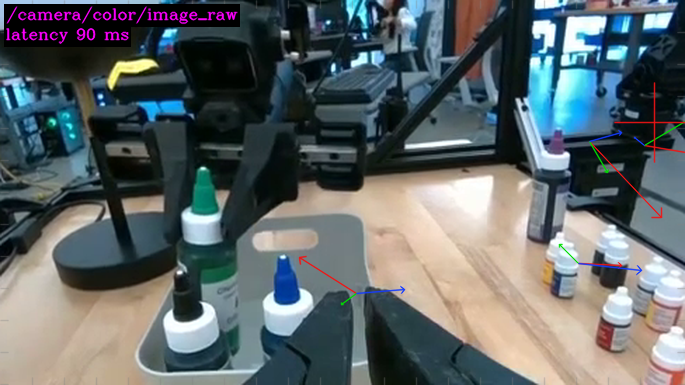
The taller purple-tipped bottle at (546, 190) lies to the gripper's right.
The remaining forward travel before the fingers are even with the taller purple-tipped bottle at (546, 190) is 0.35 m.
